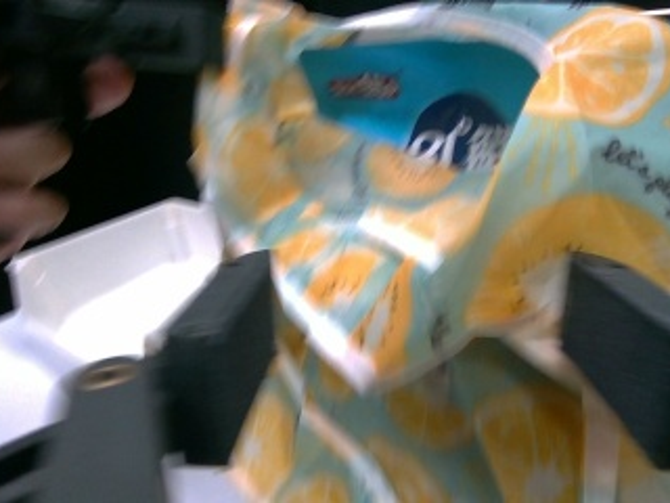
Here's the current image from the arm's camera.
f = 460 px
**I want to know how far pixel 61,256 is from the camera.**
20.4 inches

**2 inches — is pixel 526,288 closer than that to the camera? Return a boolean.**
false

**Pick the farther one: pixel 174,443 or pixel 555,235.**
pixel 555,235

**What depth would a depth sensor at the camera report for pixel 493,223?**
3.9 inches

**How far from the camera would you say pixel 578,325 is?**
3.5 inches

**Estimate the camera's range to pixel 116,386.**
2.6 inches

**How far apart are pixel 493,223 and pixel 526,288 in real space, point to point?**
0.7 inches

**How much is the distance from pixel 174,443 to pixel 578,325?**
3.1 inches

